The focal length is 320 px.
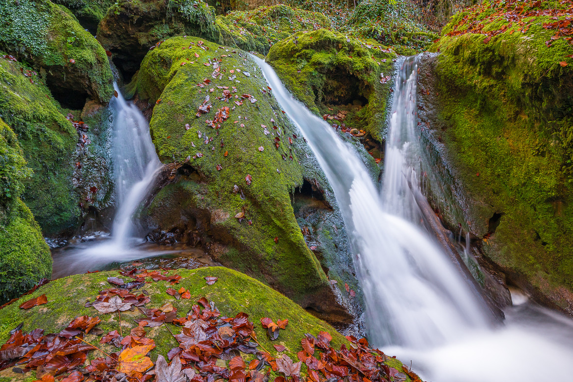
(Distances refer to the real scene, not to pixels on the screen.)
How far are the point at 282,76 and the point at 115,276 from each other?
581 centimetres

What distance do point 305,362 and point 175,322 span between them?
975mm

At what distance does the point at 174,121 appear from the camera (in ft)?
16.4

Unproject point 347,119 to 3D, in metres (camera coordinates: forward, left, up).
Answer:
(7.54, -1.51, 1.76)

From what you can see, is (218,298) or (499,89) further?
(499,89)

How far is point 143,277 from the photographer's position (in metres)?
3.00

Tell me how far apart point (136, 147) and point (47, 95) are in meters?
1.58

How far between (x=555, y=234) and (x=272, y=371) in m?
5.38

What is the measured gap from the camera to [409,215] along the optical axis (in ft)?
19.8

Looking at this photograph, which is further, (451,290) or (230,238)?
(451,290)

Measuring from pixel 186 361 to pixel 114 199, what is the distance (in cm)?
439

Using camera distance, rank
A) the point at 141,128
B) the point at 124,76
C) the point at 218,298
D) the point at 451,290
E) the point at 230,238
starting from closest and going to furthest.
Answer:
the point at 218,298
the point at 230,238
the point at 451,290
the point at 141,128
the point at 124,76

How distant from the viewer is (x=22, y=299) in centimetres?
268

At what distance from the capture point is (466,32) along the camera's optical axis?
6174mm

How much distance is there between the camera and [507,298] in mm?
5365

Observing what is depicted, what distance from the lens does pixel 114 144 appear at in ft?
20.5

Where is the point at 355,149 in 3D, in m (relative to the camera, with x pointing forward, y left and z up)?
(6.70, -1.53, 0.92)

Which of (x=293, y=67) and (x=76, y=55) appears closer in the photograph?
(x=76, y=55)

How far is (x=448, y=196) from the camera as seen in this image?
607cm

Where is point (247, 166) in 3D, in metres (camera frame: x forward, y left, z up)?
(4.55, 0.52, 0.36)

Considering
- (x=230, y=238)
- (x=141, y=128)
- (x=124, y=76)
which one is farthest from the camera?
(x=124, y=76)

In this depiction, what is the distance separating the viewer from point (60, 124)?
552 centimetres

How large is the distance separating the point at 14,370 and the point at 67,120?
4.98 meters
